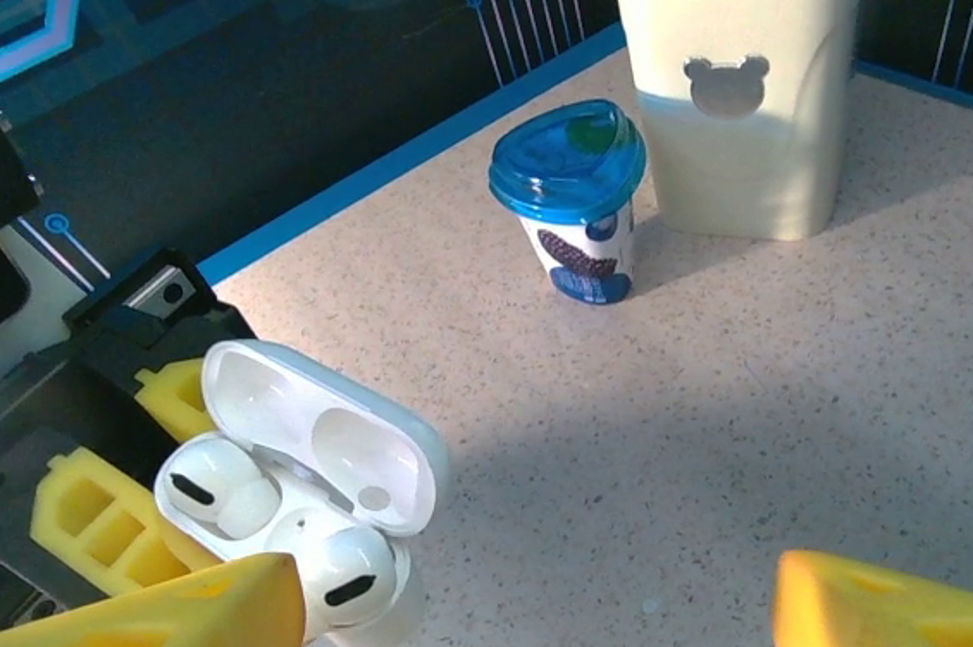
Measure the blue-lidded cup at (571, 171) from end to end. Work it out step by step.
Actual size ≈ 11.3 cm
Edges: (534, 115), (633, 262)
Size in pixels = √((633 − 534)² + (262 − 115)²) = 177 px
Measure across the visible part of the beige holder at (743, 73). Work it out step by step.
Actual size ≈ 12.1 cm
Edges: (634, 78), (848, 78)
Size in pixels = 848 − 634 = 214 px
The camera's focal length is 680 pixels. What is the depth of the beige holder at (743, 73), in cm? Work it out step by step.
Depth = focal length × actual size / size in pixels = 680 × 12.1 / 214 = 38.4 cm
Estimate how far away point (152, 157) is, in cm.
58.3
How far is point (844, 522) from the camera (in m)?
0.326
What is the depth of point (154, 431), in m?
0.183
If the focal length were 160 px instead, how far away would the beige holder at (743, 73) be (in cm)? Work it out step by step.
Depth = focal length × actual size / size in pixels = 160 × 12.1 / 214 = 9.0 cm
